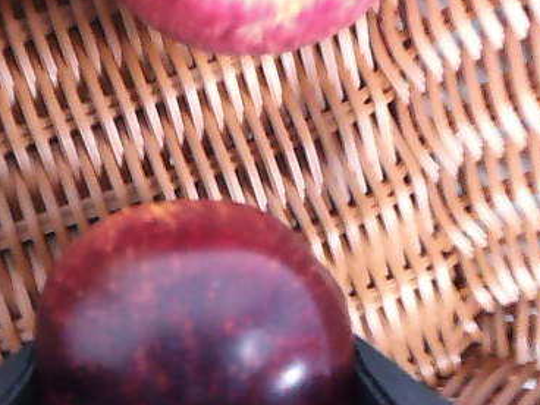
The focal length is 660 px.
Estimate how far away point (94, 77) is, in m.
0.162
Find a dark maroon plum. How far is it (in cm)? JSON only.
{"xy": [195, 347], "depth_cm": 9.7}
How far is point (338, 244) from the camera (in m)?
0.168
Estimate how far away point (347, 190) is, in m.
0.171
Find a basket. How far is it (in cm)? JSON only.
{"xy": [457, 148], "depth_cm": 15.9}
